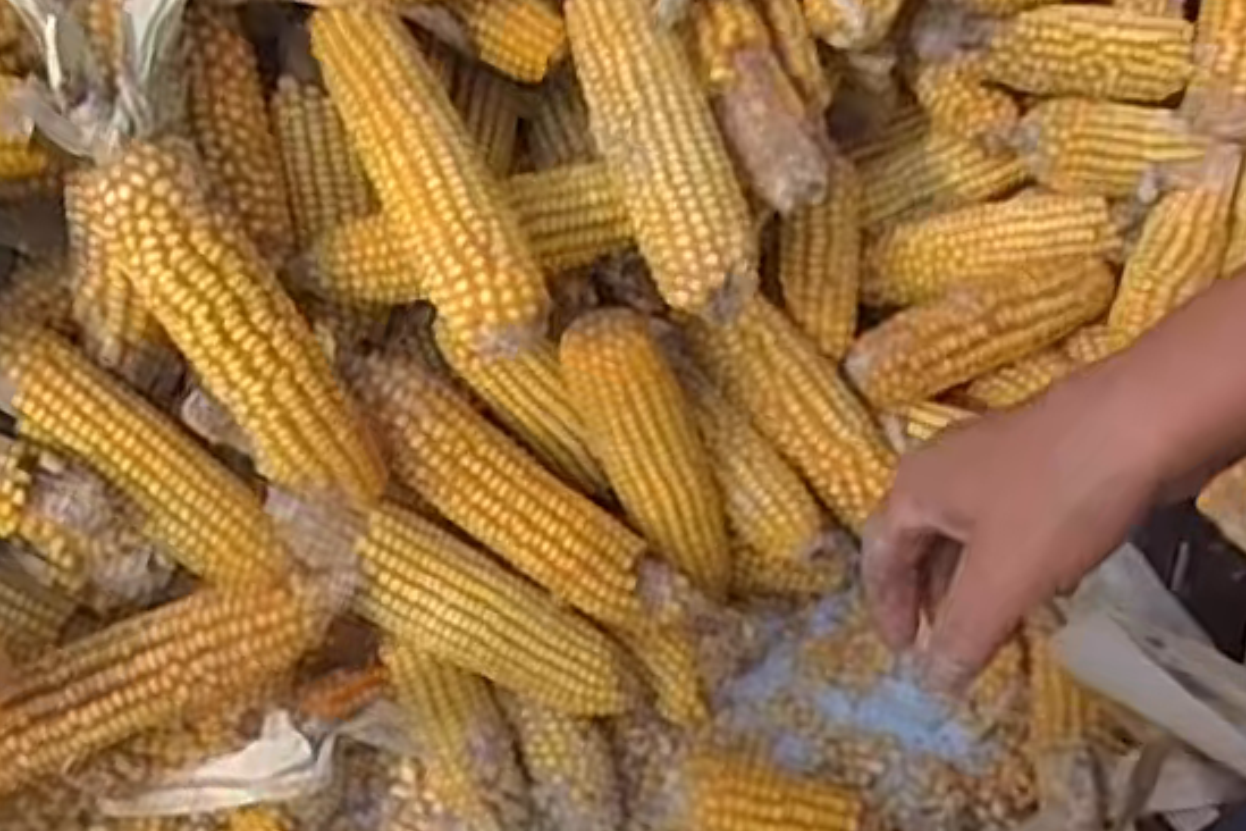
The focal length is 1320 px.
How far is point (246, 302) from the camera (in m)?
0.549
